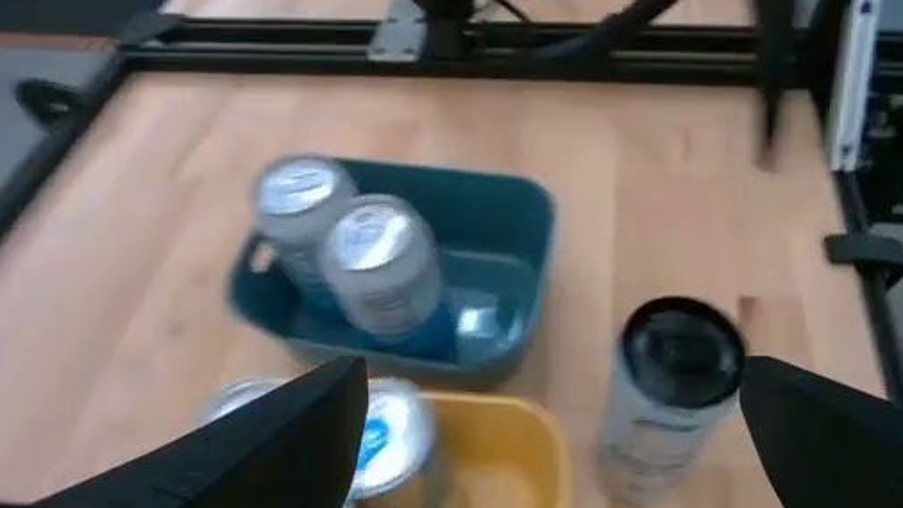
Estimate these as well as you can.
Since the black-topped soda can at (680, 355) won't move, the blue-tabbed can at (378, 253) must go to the right in the image to meet it.
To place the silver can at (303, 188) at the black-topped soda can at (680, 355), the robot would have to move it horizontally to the right in the image.
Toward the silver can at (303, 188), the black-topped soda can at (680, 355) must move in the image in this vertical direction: up.
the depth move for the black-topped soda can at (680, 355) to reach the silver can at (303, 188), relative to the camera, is farther
